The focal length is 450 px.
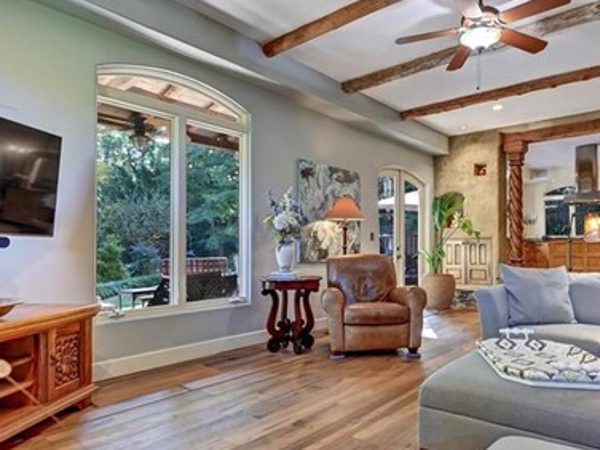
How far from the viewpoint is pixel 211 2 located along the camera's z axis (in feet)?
12.5

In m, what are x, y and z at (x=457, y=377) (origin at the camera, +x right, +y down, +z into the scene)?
(0.75, 0.73, 2.05)

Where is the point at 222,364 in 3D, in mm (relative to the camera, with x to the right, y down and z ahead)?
(-658, 1228, 3988)

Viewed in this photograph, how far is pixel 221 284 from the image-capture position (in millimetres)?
4624

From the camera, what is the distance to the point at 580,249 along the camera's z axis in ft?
24.2

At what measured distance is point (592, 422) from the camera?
63.6 inches

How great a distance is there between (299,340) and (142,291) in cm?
149

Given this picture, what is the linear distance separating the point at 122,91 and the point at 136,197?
86 cm

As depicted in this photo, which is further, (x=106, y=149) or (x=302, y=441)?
(x=106, y=149)

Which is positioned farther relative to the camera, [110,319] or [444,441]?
[110,319]

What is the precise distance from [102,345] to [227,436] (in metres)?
1.62

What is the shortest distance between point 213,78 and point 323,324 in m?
3.00

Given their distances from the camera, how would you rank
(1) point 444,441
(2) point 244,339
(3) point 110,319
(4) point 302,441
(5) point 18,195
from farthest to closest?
(2) point 244,339, (3) point 110,319, (5) point 18,195, (4) point 302,441, (1) point 444,441

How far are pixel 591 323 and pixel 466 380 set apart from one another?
5.94 feet

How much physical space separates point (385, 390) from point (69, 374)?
2070 millimetres

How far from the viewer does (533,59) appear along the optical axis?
183 inches

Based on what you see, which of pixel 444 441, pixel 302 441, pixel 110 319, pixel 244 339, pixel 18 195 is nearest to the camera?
pixel 444 441

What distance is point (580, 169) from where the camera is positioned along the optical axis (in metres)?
8.20

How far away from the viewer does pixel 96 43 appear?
147 inches

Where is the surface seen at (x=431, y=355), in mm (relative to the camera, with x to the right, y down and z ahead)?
(1268, 1249, 4165)

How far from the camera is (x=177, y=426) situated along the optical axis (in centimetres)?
266

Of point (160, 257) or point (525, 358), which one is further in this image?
point (160, 257)

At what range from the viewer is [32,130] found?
301 centimetres
